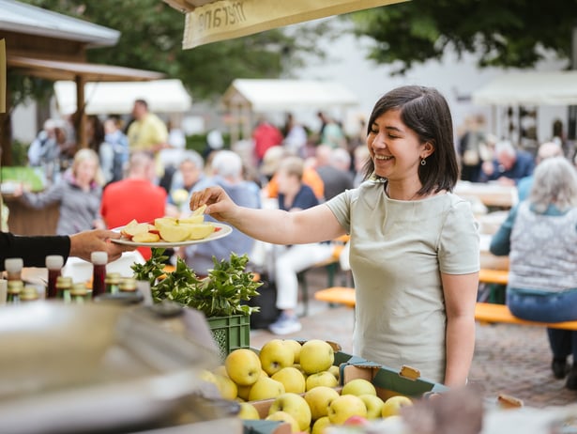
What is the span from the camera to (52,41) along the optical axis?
1046cm

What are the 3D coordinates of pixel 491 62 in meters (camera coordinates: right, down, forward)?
(4.91, -3.74, 20.17)

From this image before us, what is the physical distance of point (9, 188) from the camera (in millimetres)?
9039

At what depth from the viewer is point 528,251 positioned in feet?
21.0

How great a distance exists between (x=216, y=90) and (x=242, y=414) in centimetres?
2660

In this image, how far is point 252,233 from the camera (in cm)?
332

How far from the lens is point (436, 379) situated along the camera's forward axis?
311 cm

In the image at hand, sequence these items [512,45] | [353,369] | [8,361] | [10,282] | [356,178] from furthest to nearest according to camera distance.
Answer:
[512,45], [356,178], [353,369], [10,282], [8,361]

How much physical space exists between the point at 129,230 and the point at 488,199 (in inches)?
405

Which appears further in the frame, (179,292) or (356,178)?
(356,178)

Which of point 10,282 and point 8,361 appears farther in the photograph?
point 10,282

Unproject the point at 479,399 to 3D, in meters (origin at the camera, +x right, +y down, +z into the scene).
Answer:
(0.37, 0.35, 1.59)

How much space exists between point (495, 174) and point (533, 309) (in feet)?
29.3

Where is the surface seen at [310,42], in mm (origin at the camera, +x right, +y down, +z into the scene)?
(805, -6490, 31078)

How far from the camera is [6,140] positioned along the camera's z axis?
11.6 m

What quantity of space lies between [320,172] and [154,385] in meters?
9.86

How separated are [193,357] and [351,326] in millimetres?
7326

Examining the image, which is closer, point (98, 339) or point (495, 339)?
point (98, 339)

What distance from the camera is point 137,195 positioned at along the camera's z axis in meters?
8.09

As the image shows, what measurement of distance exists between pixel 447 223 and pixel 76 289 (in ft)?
4.80

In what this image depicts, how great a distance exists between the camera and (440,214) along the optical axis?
3.01 m

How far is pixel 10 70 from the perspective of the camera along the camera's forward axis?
34.4 feet

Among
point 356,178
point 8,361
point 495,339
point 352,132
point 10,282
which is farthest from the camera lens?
point 352,132
